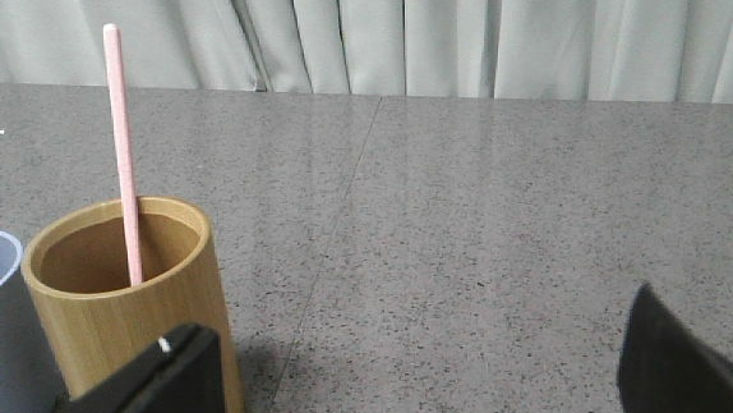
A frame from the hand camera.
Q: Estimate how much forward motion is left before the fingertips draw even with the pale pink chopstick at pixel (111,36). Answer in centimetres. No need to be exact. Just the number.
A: 23
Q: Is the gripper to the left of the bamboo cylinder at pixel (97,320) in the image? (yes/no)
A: no
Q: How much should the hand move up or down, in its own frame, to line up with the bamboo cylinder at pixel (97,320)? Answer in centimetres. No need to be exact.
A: down 7
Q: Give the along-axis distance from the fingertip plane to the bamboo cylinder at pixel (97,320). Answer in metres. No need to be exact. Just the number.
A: 0.13
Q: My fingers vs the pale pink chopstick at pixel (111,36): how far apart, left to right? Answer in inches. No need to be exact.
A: left 6
